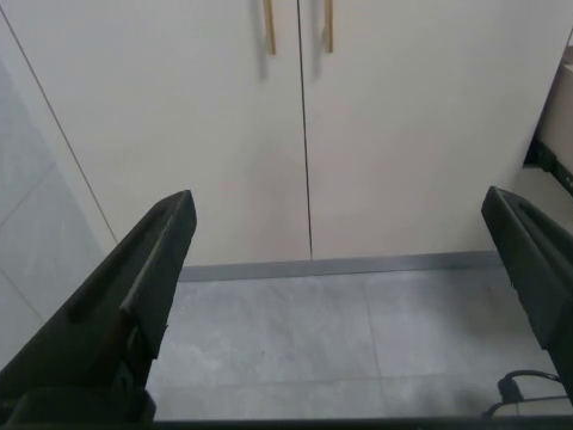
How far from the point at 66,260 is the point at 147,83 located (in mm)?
355

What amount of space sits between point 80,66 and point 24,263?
31.2 cm

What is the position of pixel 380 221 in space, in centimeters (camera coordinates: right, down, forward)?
(19.9, 1.4, 81.2)

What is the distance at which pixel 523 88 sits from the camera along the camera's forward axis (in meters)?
0.615

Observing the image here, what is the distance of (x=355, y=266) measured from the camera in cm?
97.7

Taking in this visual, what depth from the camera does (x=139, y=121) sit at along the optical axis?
65.4cm

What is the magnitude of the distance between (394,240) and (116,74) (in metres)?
0.617

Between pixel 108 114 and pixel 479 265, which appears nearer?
pixel 108 114

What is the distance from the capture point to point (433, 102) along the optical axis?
63.2cm

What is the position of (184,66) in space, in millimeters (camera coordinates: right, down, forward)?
(-153, -224, 596)

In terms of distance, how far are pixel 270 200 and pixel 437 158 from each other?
0.328 meters

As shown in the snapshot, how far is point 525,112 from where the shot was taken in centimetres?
64.3

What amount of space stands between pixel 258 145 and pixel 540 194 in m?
0.581

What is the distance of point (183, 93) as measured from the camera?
624 millimetres

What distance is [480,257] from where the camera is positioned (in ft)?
3.145

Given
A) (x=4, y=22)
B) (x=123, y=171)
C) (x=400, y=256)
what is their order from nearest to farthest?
(x=4, y=22)
(x=123, y=171)
(x=400, y=256)

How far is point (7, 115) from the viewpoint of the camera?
0.600 meters

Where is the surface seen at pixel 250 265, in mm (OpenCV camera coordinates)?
(-89, 126, 968)

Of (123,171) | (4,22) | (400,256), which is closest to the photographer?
(4,22)

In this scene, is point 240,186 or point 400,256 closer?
point 240,186

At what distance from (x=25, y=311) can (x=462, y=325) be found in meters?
0.842

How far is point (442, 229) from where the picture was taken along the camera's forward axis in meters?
0.827

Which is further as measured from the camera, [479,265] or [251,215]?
[479,265]
